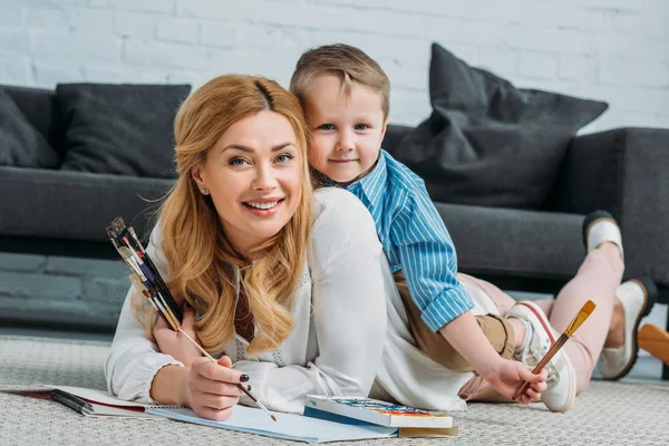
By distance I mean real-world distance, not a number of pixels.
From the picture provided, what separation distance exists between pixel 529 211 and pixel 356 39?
3.55 feet

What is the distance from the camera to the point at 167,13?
3.25 meters

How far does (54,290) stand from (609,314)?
1.93 m

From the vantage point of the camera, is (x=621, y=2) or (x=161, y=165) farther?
(x=621, y=2)

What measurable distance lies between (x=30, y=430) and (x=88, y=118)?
194 centimetres

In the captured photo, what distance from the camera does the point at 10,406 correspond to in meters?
1.21

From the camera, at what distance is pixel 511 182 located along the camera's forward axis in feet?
9.07

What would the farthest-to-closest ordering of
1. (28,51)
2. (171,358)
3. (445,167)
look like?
1. (28,51)
2. (445,167)
3. (171,358)

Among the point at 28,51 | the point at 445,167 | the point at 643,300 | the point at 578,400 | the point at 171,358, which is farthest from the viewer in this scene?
the point at 28,51

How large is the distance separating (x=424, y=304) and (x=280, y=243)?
0.25m

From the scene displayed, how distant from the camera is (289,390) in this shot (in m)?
1.32

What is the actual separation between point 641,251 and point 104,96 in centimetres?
167

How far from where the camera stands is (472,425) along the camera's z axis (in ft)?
4.57

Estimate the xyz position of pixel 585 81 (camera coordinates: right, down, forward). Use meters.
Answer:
(0.92, -0.52, 3.43)

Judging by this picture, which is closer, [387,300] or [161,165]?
[387,300]

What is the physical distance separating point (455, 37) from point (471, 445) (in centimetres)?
242

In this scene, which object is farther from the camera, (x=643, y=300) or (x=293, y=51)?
(x=293, y=51)

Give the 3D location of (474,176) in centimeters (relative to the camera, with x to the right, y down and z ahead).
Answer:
(41, -14, 274)

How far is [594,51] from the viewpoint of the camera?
341 centimetres

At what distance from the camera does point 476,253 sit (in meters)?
2.41

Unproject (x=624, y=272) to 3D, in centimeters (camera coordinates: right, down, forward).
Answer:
(75, 13, 241)

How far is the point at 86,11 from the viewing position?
10.6 ft

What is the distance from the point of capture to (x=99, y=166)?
2.78m
